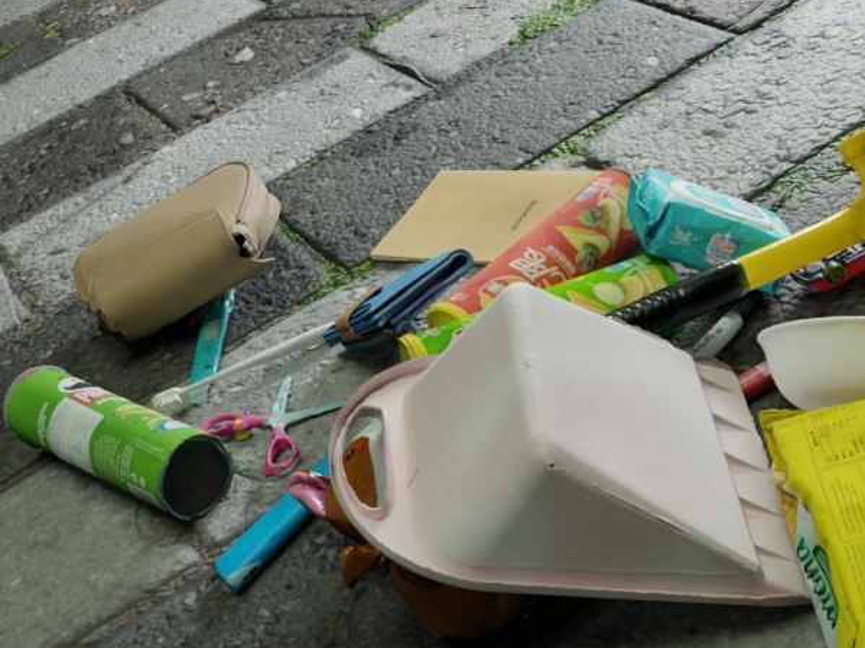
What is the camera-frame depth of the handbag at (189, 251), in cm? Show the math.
Opposite edges: (88, 307), (277, 197)
True span across the line of sight ≈ 20.9 cm
Span in the image = sqrt((277 - 88)^2 + (307 - 197)^2) = 219 px
Focal length ≈ 1330 px
Distance = focal length * true span / span in the image = 1330 * 20.9 / 219 = 126.9 cm
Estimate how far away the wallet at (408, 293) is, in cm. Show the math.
Opposite edges: (327, 342), (472, 256)
True span across the line of sight ≈ 14.3 cm
Span in the image = sqrt((472 - 327)^2 + (342 - 256)^2) = 169 px
Distance = focal length * true span / span in the image = 1330 * 14.3 / 169 = 112.5 cm
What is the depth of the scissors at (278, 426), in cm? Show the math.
Opposite edges: (331, 402), (270, 477)
True span across the line of sight ≈ 8.0 cm
Span in the image = sqrt((331 - 270)^2 + (477 - 402)^2) = 97 px
Distance = focal length * true span / span in the image = 1330 * 8.0 / 97 = 109.7 cm
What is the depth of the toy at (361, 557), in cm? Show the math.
Opposite edges: (311, 474), (472, 638)
True span across the line of sight ≈ 15.5 cm
Span in the image = sqrt((472 - 311)^2 + (638 - 474)^2) = 230 px
Distance = focal length * true span / span in the image = 1330 * 15.5 / 230 = 89.6 cm
